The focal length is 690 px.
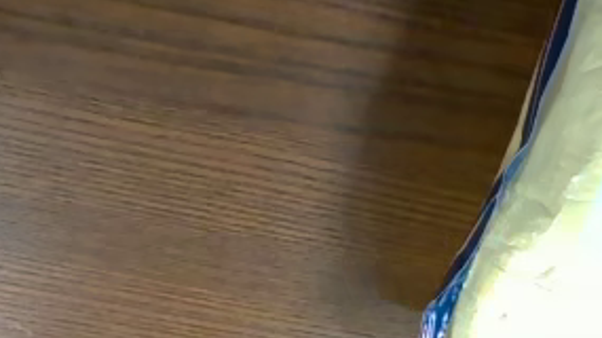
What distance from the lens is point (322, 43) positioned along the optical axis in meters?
0.15

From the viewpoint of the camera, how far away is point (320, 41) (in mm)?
152

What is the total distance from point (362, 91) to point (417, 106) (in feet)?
0.04

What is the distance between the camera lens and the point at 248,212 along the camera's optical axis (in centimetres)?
17.4

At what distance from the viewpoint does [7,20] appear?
0.15 m

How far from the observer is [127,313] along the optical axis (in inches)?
7.46

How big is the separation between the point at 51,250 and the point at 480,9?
12.1cm

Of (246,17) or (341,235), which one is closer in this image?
(246,17)

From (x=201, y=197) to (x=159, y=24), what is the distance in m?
0.04

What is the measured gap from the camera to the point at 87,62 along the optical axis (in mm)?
154

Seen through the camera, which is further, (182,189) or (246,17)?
(182,189)

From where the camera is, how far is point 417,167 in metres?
0.17

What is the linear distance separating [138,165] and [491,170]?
0.09 m

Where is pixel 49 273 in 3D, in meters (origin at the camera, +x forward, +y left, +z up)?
(0.183, 0.065, -0.027)

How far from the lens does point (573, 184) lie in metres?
0.13

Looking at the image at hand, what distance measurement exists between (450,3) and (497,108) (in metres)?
0.03

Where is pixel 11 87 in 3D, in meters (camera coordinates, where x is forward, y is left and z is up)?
(0.158, 0.065, 0.018)

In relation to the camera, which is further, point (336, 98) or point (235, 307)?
point (235, 307)

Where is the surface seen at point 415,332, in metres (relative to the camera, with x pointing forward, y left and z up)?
(0.194, -0.032, -0.046)

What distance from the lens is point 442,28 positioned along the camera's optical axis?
0.15 m

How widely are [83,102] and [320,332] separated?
89 millimetres
